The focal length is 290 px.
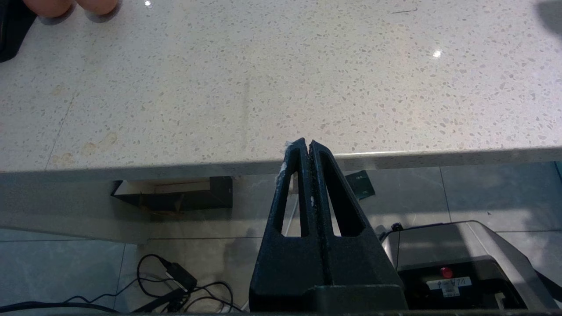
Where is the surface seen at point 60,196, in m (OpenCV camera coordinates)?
(-0.565, 0.092, 0.718)

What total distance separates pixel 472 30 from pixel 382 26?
0.084 m

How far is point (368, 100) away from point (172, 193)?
802 millimetres

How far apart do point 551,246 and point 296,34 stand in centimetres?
121.5

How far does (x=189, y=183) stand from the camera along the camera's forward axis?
3.008ft

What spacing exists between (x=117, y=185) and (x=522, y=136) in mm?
1035

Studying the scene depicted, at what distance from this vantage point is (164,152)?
0.259m

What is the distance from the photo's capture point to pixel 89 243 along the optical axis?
3.711 feet

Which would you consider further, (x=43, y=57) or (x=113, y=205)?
(x=113, y=205)

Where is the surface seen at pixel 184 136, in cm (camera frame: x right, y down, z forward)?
(-9.0, -2.2, 26.2)

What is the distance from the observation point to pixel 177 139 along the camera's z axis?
0.262 metres

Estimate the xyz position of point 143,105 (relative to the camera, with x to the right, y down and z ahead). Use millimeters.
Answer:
(-136, -55, 279)

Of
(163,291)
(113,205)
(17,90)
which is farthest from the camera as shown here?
(163,291)

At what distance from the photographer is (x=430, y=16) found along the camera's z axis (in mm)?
280

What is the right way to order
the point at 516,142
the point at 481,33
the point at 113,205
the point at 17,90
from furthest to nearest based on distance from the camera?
the point at 113,205 > the point at 17,90 > the point at 481,33 > the point at 516,142

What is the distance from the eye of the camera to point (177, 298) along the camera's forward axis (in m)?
0.992

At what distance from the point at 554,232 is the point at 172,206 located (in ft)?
4.394

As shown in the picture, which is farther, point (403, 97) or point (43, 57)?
point (43, 57)

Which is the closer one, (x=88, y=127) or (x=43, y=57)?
(x=88, y=127)

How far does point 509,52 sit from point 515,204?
1036 mm

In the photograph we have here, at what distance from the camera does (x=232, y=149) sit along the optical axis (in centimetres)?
25.3

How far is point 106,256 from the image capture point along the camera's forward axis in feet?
3.618

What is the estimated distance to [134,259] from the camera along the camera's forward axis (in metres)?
1.089
